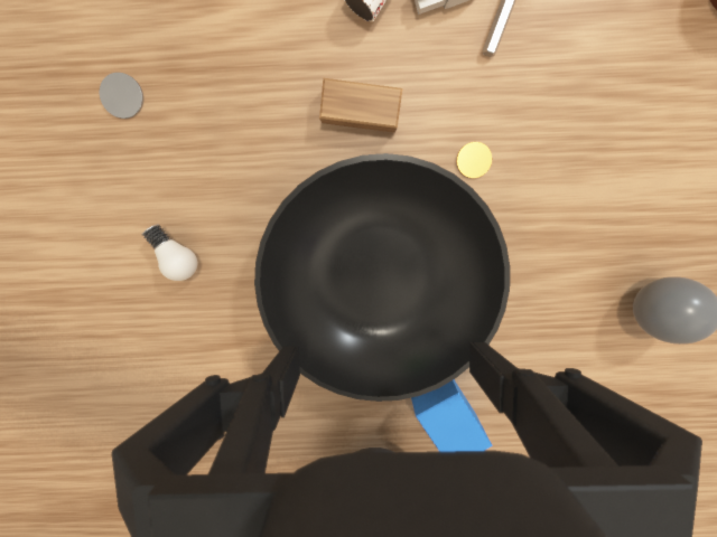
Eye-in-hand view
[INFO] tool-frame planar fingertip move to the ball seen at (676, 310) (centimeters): 16.4 to the right, 0.9 up
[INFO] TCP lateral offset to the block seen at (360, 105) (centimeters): 1.0 to the left
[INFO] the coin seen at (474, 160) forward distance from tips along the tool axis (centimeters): 7.4
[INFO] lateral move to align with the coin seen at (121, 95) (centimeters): 14.8 to the left
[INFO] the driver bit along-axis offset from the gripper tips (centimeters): 6.4
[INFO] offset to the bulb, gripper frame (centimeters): 12.1 to the left, 3.9 up, 6.3 forward
